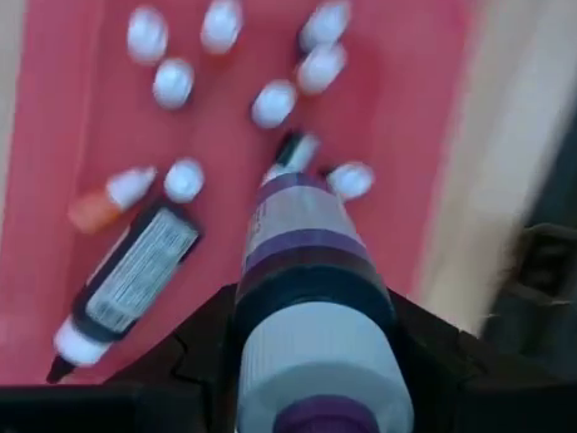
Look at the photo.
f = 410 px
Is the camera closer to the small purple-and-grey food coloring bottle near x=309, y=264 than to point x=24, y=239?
Yes
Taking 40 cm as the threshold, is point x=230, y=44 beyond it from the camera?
No
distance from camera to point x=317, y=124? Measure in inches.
Roughly 10.0 in from the viewpoint.
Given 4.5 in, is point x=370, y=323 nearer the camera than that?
Yes
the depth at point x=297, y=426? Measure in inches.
About 2.4 in from the camera.
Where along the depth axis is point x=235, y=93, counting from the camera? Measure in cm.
Approximately 24.0 cm.
